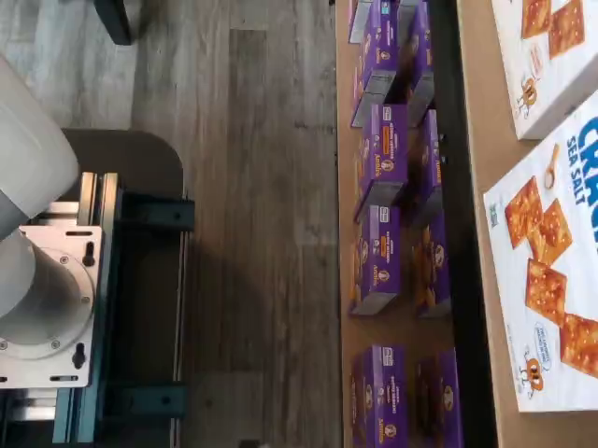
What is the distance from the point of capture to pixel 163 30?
148.1 centimetres

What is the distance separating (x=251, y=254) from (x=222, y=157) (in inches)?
10.44

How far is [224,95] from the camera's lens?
143.3 cm

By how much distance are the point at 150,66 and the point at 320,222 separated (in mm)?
603

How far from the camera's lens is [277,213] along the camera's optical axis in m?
1.32

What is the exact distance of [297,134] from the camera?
1406 millimetres

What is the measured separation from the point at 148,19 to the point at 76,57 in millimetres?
210

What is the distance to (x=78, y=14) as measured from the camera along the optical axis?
4.861 ft

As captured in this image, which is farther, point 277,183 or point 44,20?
point 44,20

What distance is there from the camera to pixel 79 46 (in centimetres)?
145.6

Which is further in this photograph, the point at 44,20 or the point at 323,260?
the point at 44,20

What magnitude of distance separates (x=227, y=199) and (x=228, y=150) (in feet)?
0.44

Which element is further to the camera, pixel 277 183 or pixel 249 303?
pixel 277 183

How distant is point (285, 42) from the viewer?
149.0 centimetres

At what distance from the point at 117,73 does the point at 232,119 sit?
12.57 inches

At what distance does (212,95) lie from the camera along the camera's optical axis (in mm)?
1431

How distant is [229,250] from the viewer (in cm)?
127.3

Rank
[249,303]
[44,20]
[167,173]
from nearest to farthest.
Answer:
[167,173]
[249,303]
[44,20]

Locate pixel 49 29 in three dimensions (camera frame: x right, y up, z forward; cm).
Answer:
(-66.5, 53.0, 146.7)

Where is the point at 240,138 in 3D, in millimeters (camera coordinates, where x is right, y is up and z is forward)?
(-164, 237, 1394)

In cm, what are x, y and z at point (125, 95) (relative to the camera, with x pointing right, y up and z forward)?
(-45.4, 34.7, 141.9)

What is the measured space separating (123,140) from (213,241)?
42.3 centimetres

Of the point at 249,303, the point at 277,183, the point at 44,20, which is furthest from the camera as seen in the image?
the point at 44,20
